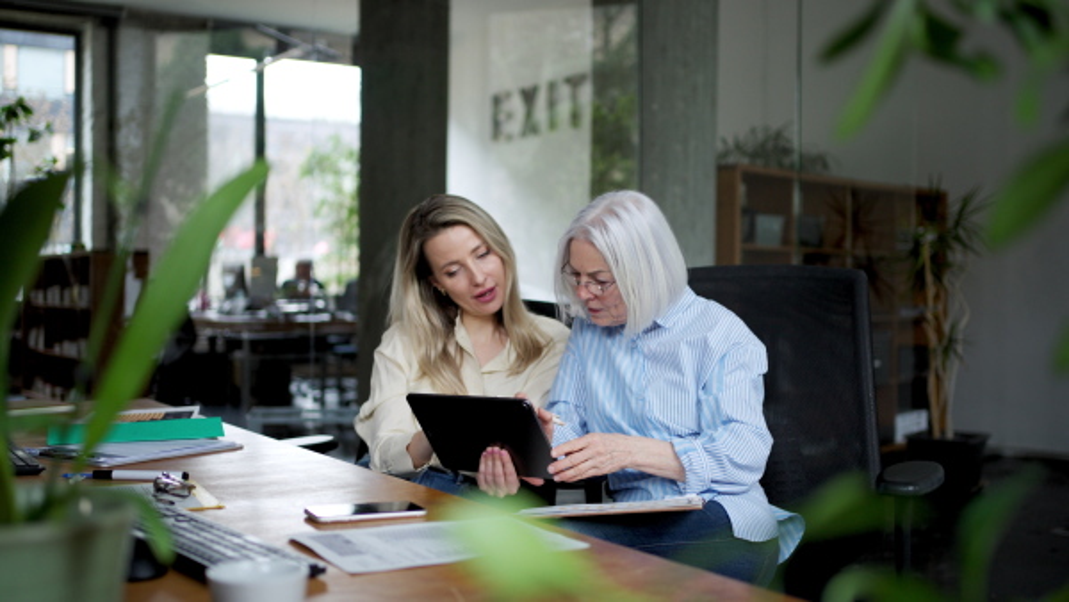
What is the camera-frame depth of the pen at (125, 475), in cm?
176.4
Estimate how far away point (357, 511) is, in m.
1.45
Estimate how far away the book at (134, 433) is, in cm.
217.4
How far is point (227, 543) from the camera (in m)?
1.19
